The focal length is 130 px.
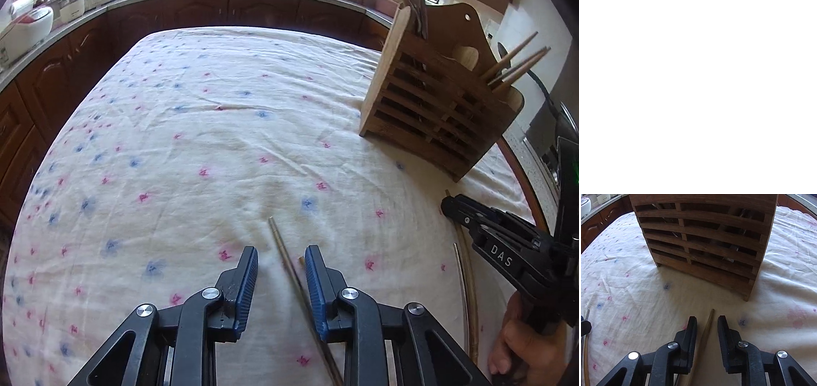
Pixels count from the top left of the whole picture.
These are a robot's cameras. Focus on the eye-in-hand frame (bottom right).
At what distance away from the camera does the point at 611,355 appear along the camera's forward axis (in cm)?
10.9

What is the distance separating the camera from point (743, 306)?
133 mm

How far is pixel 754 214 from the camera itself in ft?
0.225

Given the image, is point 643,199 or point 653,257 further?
point 653,257

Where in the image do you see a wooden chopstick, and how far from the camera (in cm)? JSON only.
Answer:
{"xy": [706, 332], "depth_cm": 12.0}

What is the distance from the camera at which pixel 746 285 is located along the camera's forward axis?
4.80 inches

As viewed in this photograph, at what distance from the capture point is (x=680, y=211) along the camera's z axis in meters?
0.094

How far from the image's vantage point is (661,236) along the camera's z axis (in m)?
0.132

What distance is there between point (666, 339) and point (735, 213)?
0.123m

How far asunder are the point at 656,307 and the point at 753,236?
0.121 meters

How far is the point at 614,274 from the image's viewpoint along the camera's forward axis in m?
0.189

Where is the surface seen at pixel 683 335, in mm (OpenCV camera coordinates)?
(-12, 34, 94)

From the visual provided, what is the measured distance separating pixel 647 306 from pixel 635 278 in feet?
0.187

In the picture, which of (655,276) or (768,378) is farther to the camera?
(655,276)

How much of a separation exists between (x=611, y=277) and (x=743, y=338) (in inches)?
8.41

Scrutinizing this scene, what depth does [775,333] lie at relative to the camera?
0.360 ft

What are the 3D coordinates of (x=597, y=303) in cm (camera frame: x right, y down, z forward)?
(-15.4, 2.1, 15.5)

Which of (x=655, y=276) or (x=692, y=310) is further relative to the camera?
(x=655, y=276)
